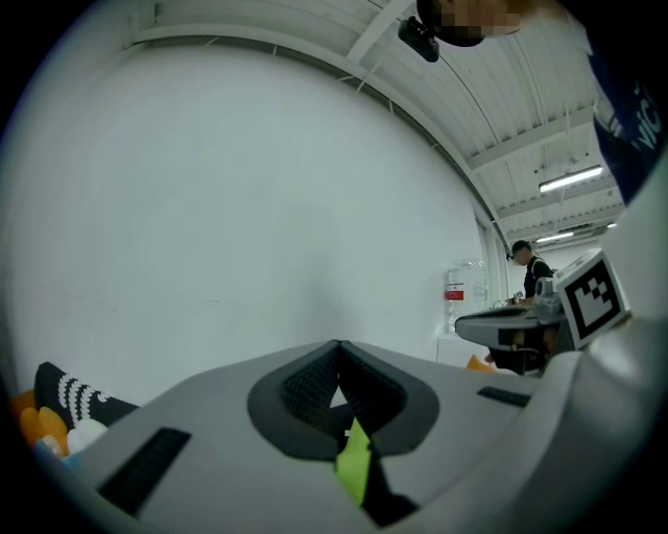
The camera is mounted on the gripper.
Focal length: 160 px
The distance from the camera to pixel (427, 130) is 46.2 inches.
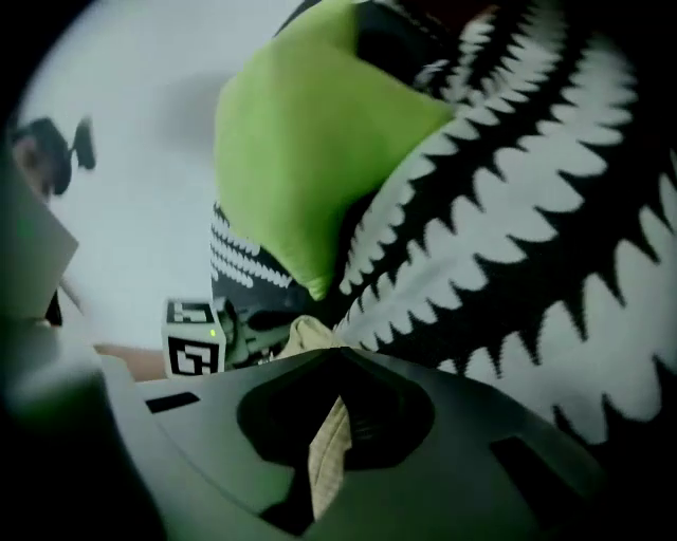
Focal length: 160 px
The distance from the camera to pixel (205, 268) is 18.7 inches.
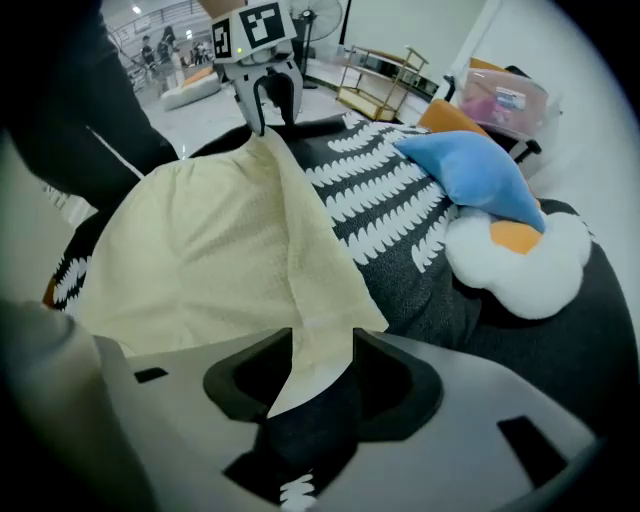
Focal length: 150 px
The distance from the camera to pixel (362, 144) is 10.6 inches.
